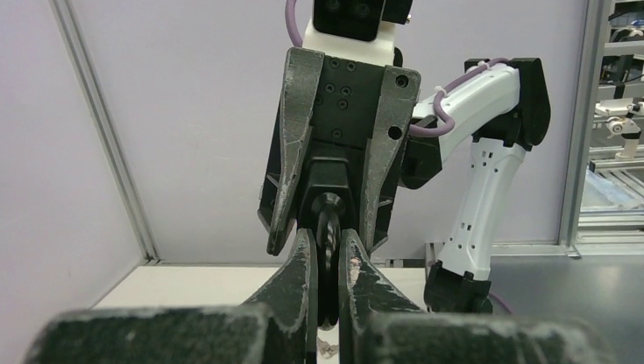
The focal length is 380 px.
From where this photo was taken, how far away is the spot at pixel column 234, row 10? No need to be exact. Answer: 0.75 m
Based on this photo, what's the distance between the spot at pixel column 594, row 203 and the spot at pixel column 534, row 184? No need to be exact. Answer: 0.31 m
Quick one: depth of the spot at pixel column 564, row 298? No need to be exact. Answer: 0.64 m
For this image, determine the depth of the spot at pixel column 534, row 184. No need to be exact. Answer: 0.75 m
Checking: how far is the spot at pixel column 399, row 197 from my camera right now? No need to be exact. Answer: 0.83 m
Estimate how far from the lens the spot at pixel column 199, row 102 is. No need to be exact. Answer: 0.84 m
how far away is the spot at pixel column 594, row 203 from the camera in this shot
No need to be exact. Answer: 0.92 m
